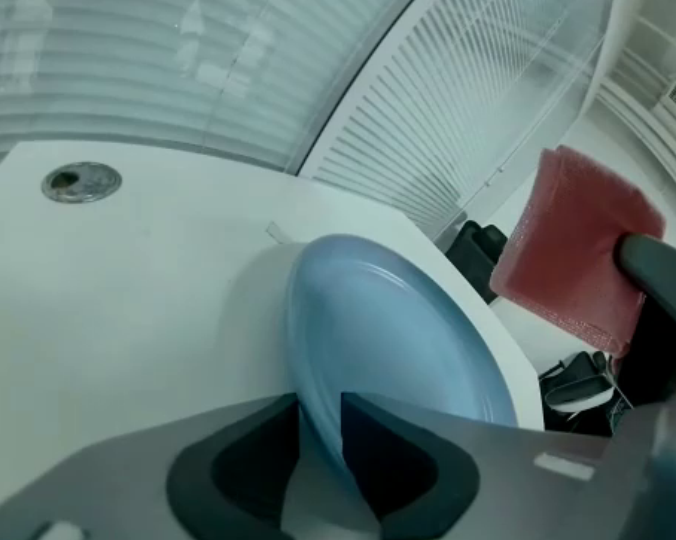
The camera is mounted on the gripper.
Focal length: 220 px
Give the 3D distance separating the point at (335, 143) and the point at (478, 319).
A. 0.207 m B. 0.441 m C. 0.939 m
B
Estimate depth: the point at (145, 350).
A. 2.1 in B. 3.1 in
B
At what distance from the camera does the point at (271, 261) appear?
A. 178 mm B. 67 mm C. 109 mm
A
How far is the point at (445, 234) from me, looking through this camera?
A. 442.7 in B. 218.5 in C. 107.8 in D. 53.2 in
D
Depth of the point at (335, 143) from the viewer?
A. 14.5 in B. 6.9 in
A
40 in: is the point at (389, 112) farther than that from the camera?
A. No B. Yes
A
